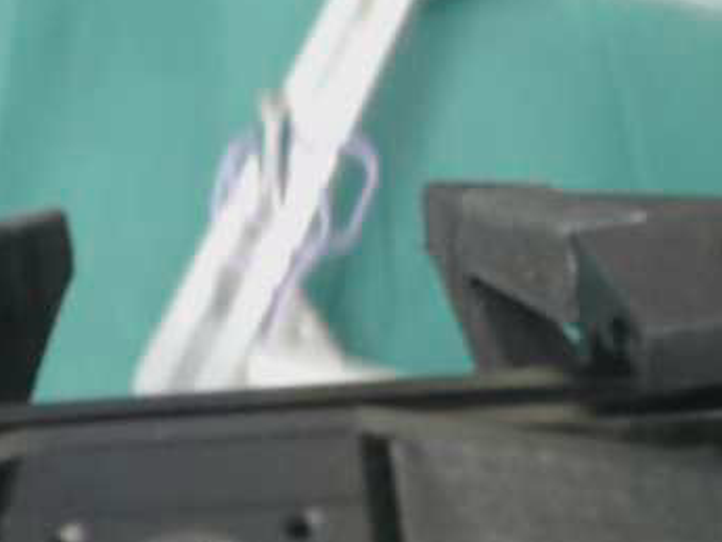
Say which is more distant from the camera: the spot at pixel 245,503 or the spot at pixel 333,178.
spot at pixel 333,178
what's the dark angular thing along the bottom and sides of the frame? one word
gripper
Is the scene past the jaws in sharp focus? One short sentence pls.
No, it's quite blurry.
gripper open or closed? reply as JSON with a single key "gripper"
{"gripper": "open"}
